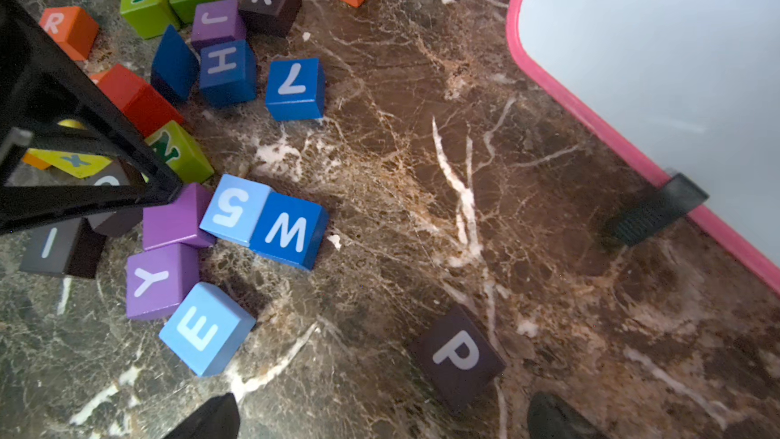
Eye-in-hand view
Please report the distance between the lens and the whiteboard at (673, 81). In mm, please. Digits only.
114
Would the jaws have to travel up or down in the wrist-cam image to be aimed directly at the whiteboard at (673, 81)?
up
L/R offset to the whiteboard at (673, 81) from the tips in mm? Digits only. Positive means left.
-111
